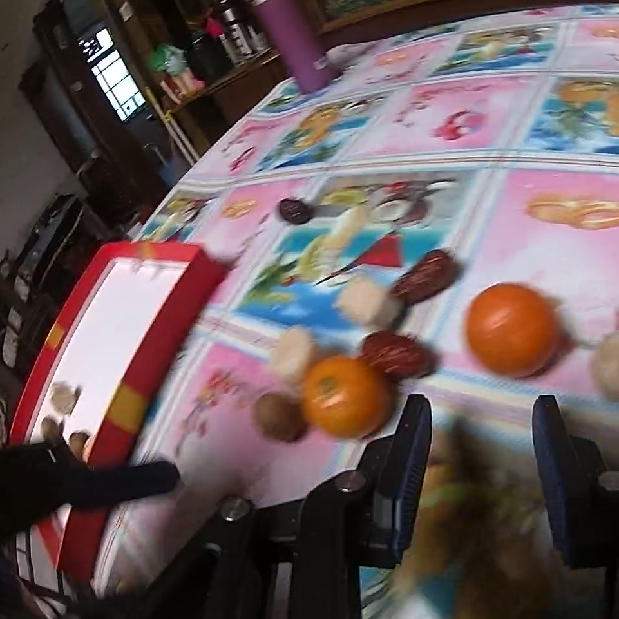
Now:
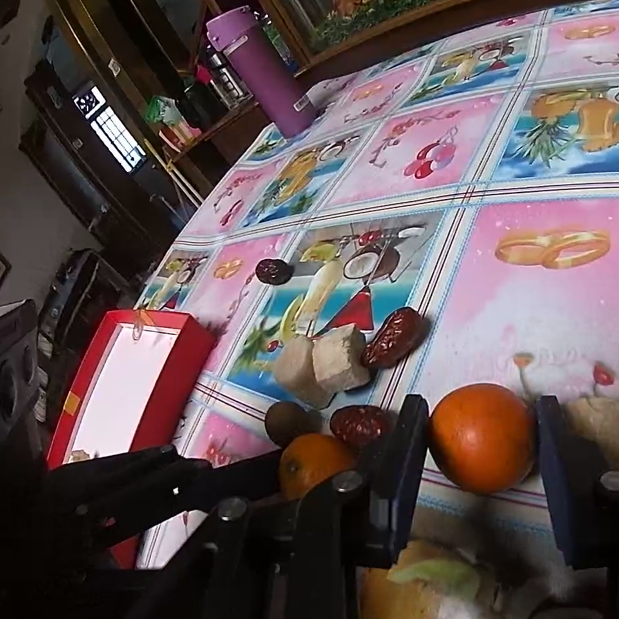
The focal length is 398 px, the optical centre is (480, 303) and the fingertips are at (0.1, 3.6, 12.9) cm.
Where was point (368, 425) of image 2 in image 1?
[400, 351]
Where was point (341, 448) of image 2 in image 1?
[372, 373]
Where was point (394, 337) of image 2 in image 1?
[428, 273]
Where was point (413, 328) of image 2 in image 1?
[447, 268]
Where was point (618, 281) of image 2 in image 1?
out of view
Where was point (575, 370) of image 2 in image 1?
[600, 314]
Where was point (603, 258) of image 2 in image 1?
out of view
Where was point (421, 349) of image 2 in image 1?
[453, 287]
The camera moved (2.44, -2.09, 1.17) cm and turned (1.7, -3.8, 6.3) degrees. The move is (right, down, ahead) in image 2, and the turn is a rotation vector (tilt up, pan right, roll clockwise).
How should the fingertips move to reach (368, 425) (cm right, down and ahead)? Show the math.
Match in image 1: (400, 351)
Lens distortion: too large to triangulate
Estimated depth ≈ 13.8 cm
Right of the camera ≈ -4.2 cm
Down from the camera ≈ 4.5 cm
From the fingertips = (right, down, depth) − fingertips = (-4.2, 4.5, 13.8) − (0.1, 3.6, 12.9) = (-4.3, 0.9, 0.9) cm
Between the fingers? maybe
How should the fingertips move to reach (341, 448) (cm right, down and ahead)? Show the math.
Match in image 1: (372, 373)
Lens distortion: too large to triangulate
Estimated depth ≈ 13.2 cm
Right of the camera ≈ -5.1 cm
Down from the camera ≈ 5.3 cm
From the fingertips = (right, down, depth) − fingertips = (-5.1, 5.3, 13.2) − (0.1, 3.6, 12.9) = (-5.2, 1.7, 0.3) cm
Between the fingers? no
